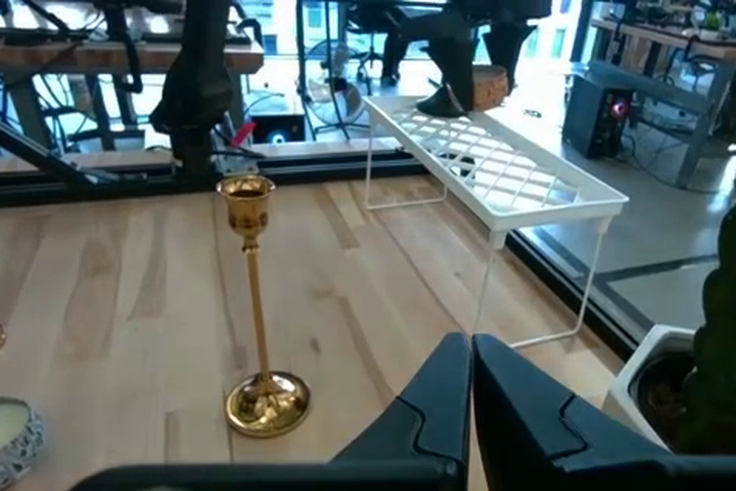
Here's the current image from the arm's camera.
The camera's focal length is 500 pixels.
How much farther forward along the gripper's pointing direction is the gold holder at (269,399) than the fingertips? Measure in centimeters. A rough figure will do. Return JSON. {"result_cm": 23}
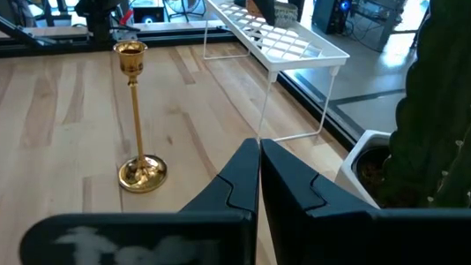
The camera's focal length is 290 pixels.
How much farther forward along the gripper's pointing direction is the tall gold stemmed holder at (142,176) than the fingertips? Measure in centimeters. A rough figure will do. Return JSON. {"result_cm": 23}
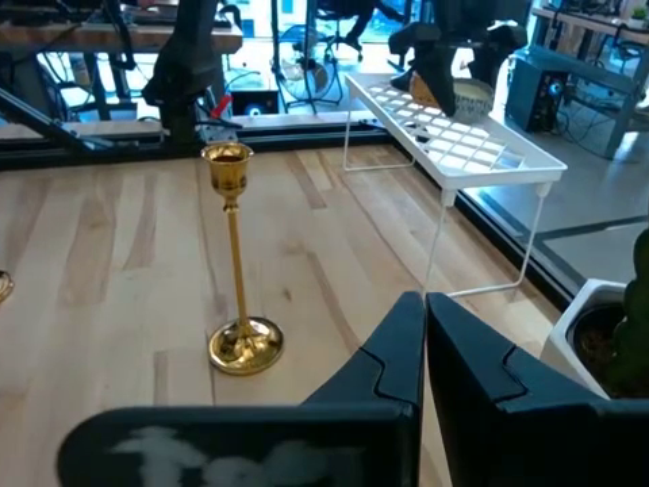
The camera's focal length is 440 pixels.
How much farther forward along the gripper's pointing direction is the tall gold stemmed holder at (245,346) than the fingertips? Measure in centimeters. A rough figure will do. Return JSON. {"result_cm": 23}
